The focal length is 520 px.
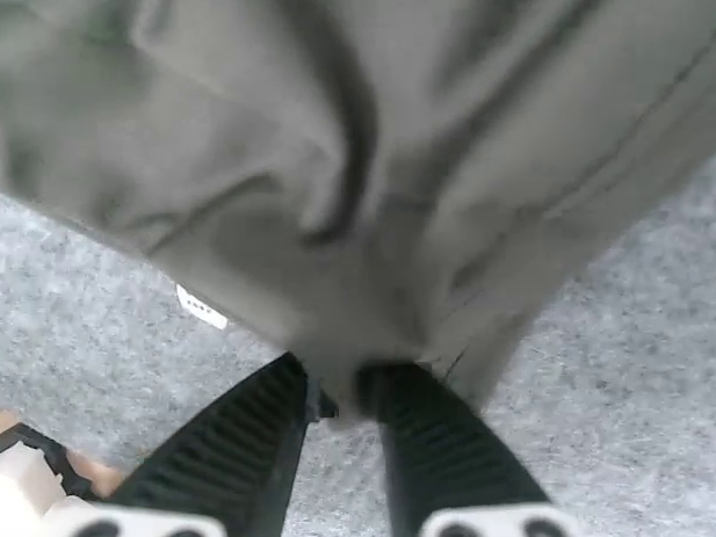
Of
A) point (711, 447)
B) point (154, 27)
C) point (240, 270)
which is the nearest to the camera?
point (154, 27)

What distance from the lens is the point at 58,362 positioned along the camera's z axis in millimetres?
173

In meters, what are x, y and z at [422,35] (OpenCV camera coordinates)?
(0.013, -0.046, 0.103)

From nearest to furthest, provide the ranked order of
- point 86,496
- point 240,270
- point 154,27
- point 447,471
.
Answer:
point 447,471, point 154,27, point 240,270, point 86,496

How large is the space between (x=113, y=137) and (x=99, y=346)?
7.5 cm

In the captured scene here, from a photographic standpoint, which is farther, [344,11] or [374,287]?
[374,287]

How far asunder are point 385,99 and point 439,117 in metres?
0.012

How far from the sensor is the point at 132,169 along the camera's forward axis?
0.411 ft

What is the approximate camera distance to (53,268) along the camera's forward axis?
0.507ft

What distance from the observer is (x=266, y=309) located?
0.133m

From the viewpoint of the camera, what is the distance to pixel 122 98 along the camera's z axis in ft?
0.390

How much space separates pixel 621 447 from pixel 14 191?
18.4cm

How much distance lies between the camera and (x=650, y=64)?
0.098 metres

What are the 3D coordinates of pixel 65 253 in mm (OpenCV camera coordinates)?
(-83, -4, 151)

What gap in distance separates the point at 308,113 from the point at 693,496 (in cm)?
16.9

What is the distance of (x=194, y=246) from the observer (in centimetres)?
13.1

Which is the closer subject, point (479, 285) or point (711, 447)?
point (479, 285)

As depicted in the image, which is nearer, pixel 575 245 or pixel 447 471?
pixel 447 471

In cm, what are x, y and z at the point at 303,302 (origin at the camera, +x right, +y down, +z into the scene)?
(-1.4, 0.8, 13.1)

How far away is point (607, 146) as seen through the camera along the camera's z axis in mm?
106

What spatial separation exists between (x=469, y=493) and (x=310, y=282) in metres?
0.064

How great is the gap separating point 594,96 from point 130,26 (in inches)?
3.78

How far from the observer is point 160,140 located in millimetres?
122
